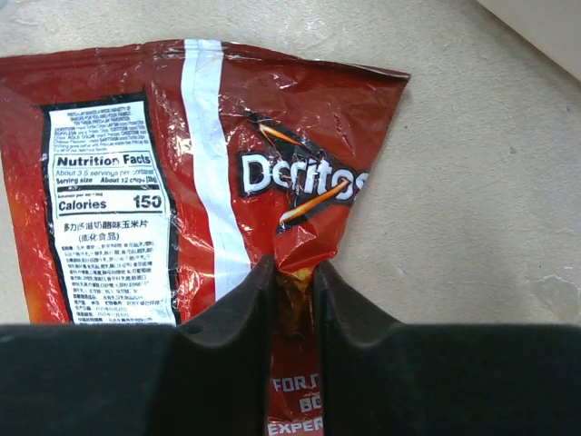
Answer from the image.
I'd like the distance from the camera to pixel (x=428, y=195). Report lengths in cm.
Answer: 14.3cm
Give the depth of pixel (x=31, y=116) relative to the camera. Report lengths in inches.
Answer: 6.1in
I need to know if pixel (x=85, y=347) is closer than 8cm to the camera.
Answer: yes
